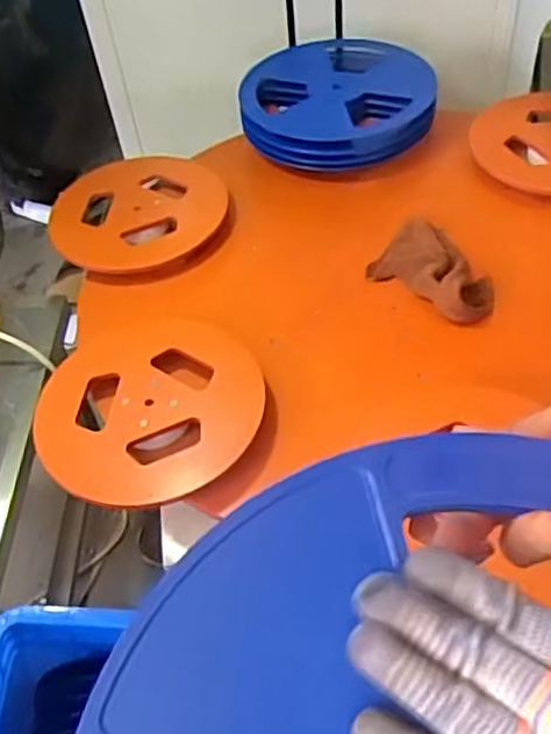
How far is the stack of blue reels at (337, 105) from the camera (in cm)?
125.5
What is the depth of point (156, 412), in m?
0.876
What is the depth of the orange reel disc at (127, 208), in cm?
115.4
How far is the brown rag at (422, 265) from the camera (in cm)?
100.1
